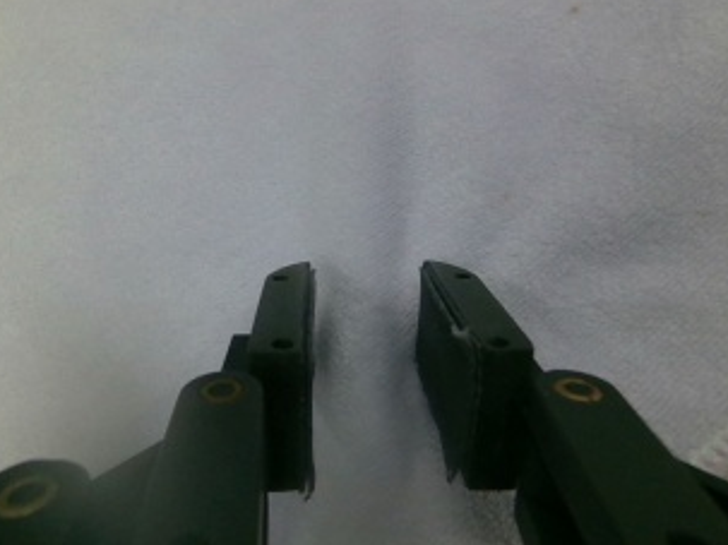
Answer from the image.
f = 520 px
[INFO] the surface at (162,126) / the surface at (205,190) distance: 29 millimeters
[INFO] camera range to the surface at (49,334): 138 millimeters
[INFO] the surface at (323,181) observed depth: 139 millimeters
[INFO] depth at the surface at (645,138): 122 millimeters
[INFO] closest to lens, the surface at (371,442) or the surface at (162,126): the surface at (371,442)
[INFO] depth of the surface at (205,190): 150 millimeters
